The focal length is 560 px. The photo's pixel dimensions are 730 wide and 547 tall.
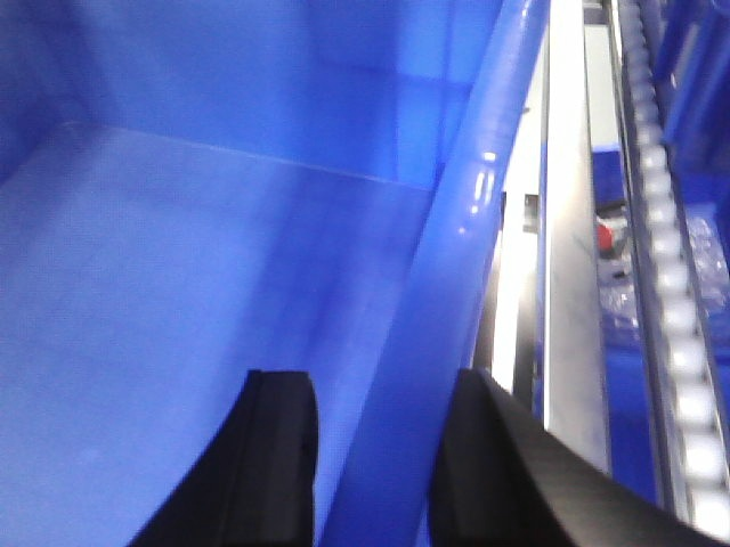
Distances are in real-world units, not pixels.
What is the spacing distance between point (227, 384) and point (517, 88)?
0.673 feet

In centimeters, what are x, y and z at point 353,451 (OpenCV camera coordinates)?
(-0.2, 4.0, 11.4)

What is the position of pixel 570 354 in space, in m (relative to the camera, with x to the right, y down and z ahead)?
(0.128, 0.062, 0.352)

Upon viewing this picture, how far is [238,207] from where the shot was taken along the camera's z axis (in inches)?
12.92

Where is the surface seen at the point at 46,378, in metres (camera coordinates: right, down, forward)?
(-0.157, 0.061, 0.278)

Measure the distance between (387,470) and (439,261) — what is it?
0.135 ft

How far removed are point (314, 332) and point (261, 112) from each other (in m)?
0.131

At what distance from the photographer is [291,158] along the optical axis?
32.4 cm

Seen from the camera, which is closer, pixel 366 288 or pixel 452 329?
pixel 452 329

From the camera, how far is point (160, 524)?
6.9cm

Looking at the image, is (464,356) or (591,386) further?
(591,386)

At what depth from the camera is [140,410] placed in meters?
0.272

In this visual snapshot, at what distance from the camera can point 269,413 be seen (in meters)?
0.093

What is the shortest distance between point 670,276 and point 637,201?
8.8cm

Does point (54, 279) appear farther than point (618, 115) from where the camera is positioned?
No

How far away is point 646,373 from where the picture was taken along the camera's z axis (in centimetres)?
37.5

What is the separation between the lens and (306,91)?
312 millimetres

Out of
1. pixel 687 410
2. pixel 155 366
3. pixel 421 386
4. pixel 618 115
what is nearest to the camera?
pixel 421 386

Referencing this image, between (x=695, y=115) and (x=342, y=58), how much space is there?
1.047 feet

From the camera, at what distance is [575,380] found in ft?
1.113

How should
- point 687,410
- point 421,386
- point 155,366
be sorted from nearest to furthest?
1. point 421,386
2. point 155,366
3. point 687,410

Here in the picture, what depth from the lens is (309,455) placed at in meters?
0.095

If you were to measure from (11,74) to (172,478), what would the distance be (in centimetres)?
27.8
